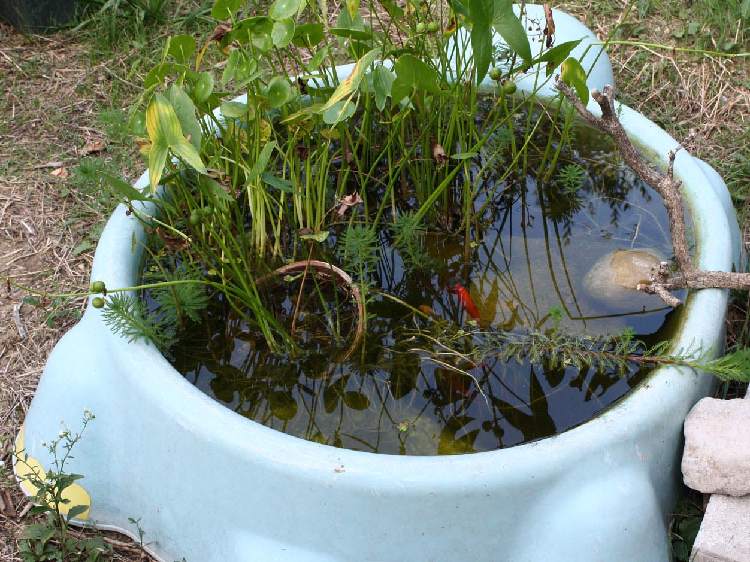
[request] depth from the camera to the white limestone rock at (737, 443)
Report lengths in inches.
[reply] approx. 67.4 inches
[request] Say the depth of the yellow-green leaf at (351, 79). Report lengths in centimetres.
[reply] approx. 164.4 centimetres
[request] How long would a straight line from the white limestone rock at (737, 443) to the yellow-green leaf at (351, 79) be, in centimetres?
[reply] approx. 76.4 centimetres
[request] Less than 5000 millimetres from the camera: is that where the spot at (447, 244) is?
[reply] yes
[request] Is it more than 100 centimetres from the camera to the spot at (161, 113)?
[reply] yes
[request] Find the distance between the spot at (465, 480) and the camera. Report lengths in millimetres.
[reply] approx. 1610 millimetres
